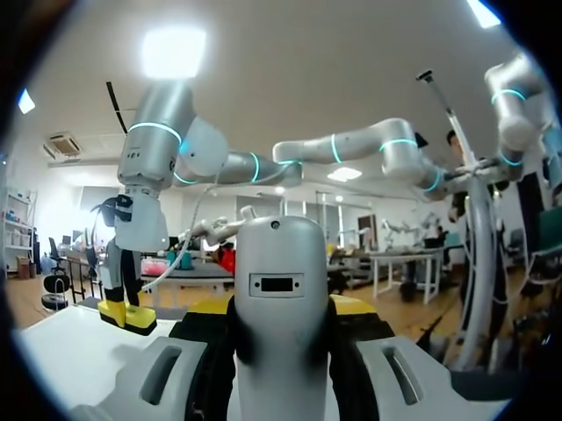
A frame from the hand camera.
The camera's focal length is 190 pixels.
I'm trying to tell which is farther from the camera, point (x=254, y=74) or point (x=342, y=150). Point (x=254, y=74)
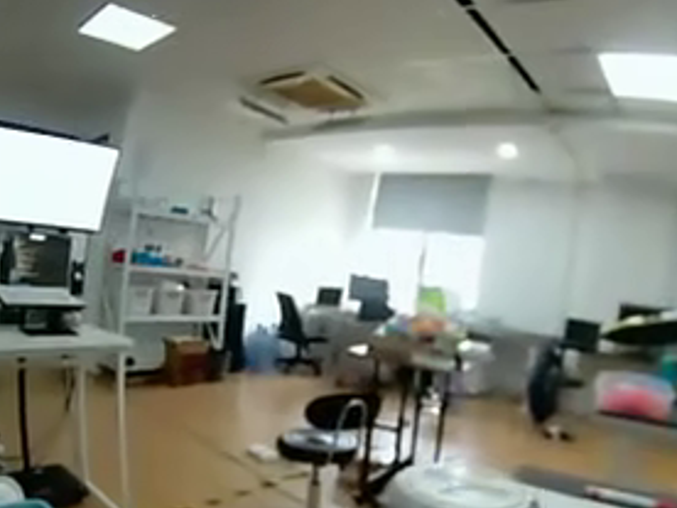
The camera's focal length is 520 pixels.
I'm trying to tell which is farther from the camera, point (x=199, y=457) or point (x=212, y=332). Point (x=212, y=332)
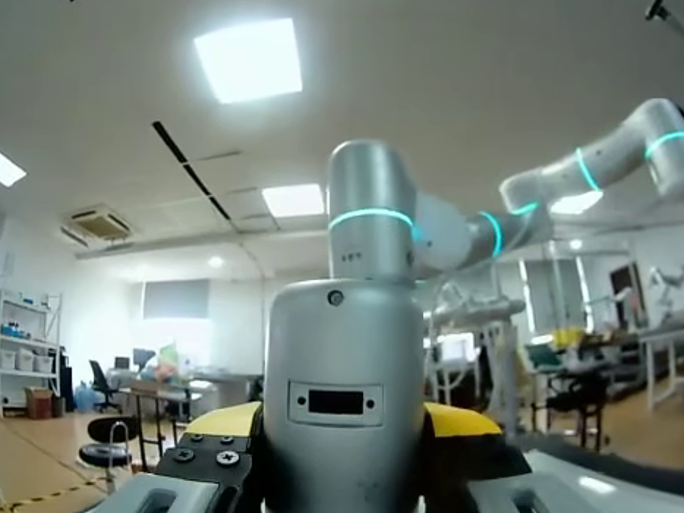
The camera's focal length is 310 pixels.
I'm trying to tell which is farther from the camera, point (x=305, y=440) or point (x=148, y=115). Point (x=148, y=115)
